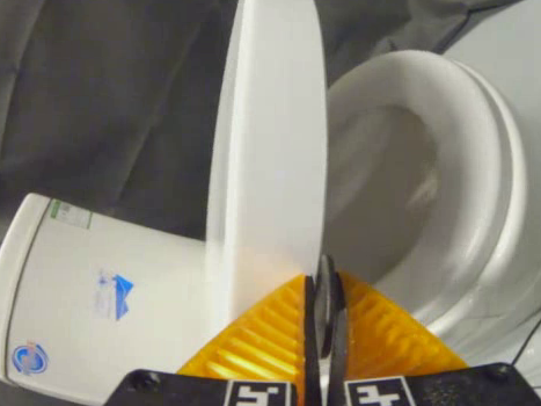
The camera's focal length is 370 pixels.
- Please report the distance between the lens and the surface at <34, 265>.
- Roughly 42 cm
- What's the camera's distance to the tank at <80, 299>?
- Roughly 43 cm
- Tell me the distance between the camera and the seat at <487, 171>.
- Roughly 22 cm
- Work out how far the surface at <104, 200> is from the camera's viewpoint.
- Roughly 112 cm
